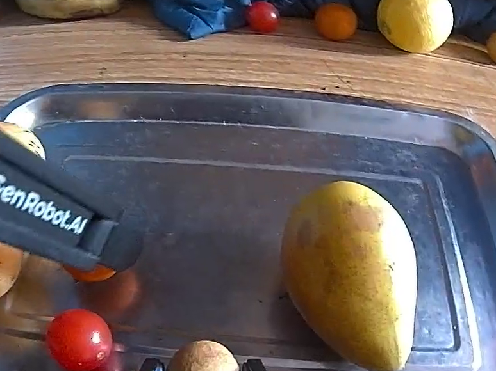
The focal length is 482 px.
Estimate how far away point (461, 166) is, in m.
0.24
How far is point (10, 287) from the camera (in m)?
0.19
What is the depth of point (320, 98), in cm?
25.4
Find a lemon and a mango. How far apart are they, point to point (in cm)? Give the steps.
Lemon: pixel (414, 16), depth ≈ 28.1 cm
Mango: pixel (352, 274), depth ≈ 15.4 cm
Offset across the image ≈ 19.9 cm
Depth offset = 28.1 - 15.4 = 12.7 cm
Straight-line distance = sqrt(offset across the image^2 + depth offset^2) = sqrt(19.9^2 + 12.7^2) = 23.6 cm
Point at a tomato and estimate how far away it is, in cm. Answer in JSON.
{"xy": [79, 339], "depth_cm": 16.9}
